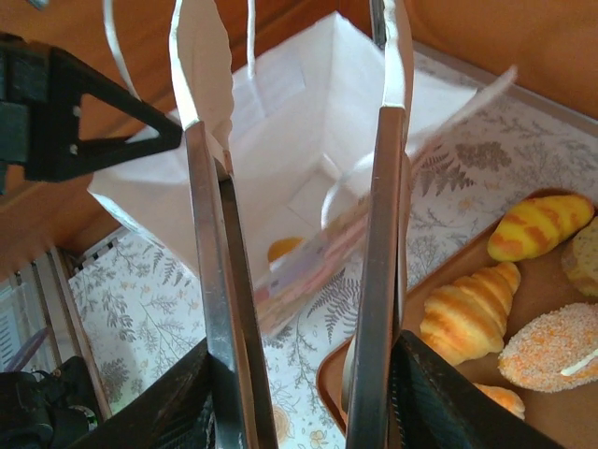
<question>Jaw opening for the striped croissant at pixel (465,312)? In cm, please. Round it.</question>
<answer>10</answer>
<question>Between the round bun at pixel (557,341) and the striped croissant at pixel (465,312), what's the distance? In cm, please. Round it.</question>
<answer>8</answer>
